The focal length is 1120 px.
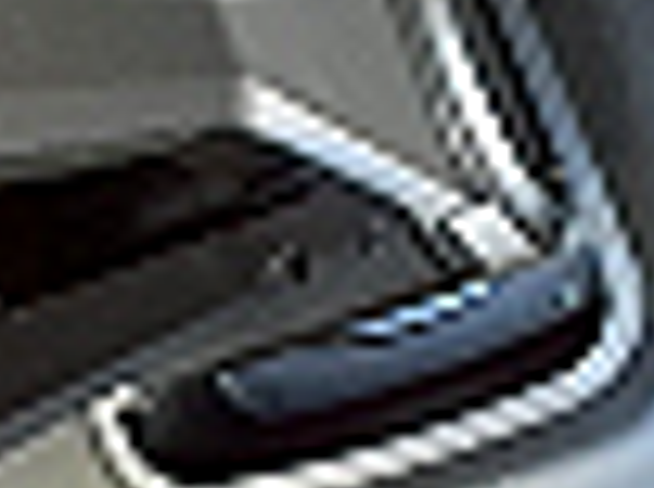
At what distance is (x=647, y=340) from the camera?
0.390 m

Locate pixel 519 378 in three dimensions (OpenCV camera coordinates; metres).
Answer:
(0.069, 0.047, 0.407)

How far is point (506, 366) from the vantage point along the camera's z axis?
0.426 m

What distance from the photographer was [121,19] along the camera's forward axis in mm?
215

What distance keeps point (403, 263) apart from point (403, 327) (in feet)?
0.362

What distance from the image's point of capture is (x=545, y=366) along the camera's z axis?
40.5 centimetres

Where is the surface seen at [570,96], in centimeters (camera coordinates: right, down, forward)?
(8.8, -5.3, 39.5)

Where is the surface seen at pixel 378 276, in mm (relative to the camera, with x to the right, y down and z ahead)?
(17, 9, 354)

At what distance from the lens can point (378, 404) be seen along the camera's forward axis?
457 millimetres

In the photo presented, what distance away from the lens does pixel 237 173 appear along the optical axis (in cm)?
28.4

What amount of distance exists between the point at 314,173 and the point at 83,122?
3.54 inches

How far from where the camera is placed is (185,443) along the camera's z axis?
1.518 ft

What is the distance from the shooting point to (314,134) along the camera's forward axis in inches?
10.72

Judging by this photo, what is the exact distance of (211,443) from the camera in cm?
46.6
